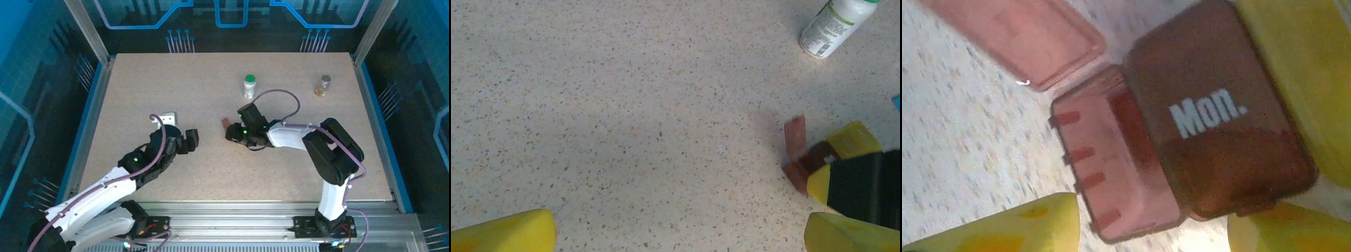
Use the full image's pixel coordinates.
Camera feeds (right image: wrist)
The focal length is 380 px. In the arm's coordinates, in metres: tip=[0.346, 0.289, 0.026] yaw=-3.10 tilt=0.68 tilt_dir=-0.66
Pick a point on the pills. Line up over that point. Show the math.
Pills: at (1213, 116)
Where the gripper would land: (1180, 194)
Error right in the picture ≈ 0.020 m
Error up in the picture ≈ 0.026 m
Picture right, in the arm's axes = (cos(yaw), sin(yaw)) = (cos(-3.10), sin(-3.10)) = (-0.999, -0.042)
Picture up, in the arm's axes = (-sin(yaw), cos(yaw)) = (0.042, -0.999)
Move = error right × picture right + error up × picture up = 0.020 × (-0.999, -0.042) + 0.026 × (0.042, -0.999) = (-0.019, -0.027) m
Target = tip + move = (0.346, 0.289) + (-0.019, -0.027) = (0.327, 0.262) m
Length of the move = √((-0.019)² + (-0.027)²) = 0.033 m
Lined up to begin with (within 0.02 m)? 0.033 ≥ 0.02, so no
